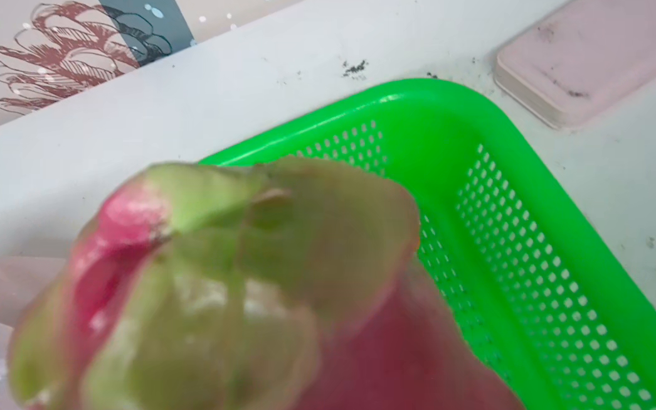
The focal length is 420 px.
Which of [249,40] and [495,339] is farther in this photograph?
[249,40]

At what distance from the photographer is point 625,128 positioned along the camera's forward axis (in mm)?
377

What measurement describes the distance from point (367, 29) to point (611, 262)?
1.131ft

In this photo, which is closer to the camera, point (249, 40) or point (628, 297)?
point (628, 297)

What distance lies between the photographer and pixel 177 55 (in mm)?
536

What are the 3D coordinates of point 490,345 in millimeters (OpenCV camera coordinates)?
(108, 90, 318)

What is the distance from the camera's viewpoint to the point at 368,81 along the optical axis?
451 mm

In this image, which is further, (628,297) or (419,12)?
(419,12)

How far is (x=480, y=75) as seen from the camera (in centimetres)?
42.9

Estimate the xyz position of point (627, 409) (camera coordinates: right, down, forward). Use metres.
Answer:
(0.143, 0.093, 0.238)

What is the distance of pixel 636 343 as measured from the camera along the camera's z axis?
22.3cm

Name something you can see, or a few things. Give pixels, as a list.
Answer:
- dragon fruit (249,371)

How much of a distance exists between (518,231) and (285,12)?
15.40 inches

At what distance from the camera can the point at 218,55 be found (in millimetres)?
520

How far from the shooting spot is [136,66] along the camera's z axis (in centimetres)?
55.7

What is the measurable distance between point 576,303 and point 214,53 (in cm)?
45.4

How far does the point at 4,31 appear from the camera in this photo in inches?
18.53

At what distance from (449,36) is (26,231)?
1.683 feet
